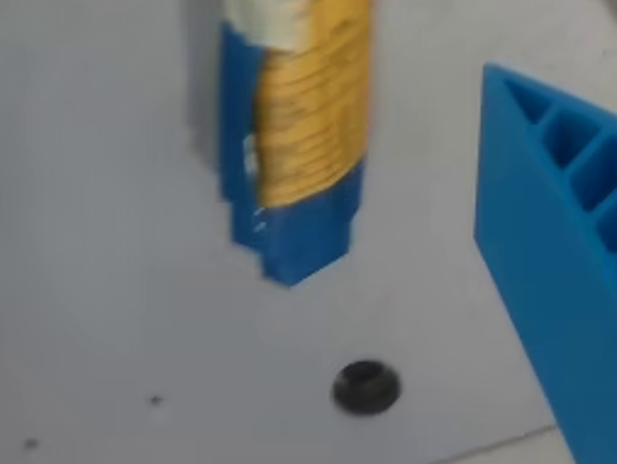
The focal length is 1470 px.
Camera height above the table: 0.321 m
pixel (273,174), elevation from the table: 0.036 m
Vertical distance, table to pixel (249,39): 0.033 m
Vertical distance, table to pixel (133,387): 0.000 m
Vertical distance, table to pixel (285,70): 0.036 m
